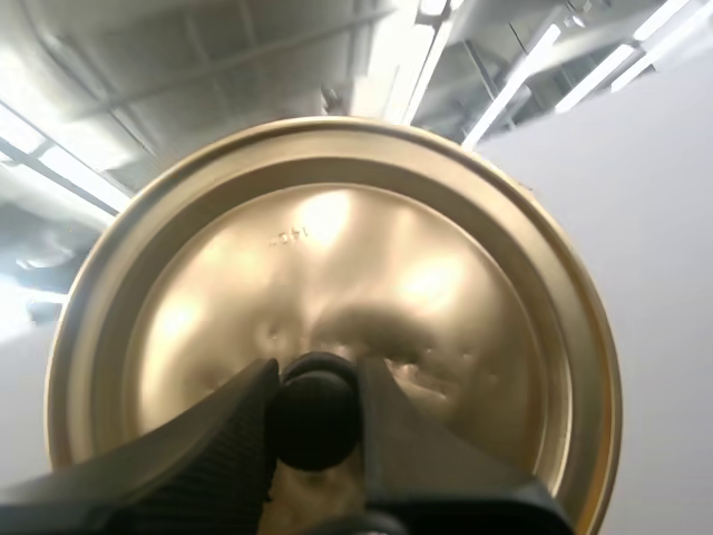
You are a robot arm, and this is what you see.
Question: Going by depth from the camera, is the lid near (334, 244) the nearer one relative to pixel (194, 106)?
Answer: Yes

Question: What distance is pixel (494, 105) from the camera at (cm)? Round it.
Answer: 402 centimetres from the camera.

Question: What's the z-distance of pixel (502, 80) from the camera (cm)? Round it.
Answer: That's 419 centimetres.

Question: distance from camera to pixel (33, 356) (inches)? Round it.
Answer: It's 15 inches away.

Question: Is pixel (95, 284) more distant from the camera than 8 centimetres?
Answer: Yes

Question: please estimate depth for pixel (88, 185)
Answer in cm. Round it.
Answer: The camera is 213 centimetres from pixel (88, 185).

